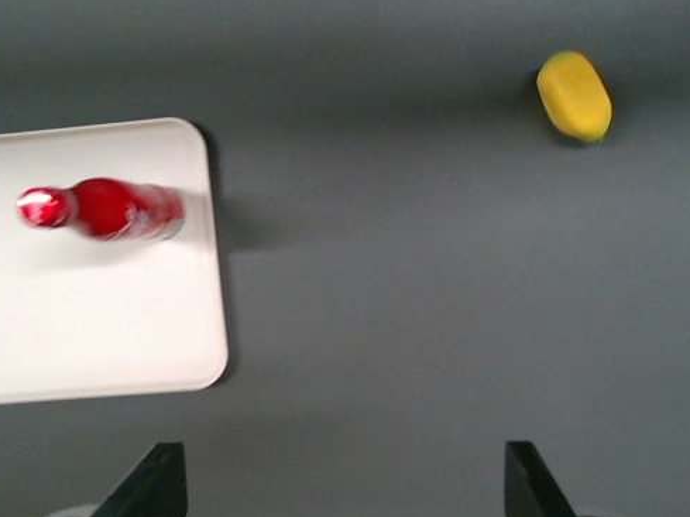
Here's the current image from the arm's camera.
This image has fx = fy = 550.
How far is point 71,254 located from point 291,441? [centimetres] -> 29.2 centimetres
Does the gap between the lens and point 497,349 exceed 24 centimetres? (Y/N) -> Y
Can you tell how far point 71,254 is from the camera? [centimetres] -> 56.1 centimetres
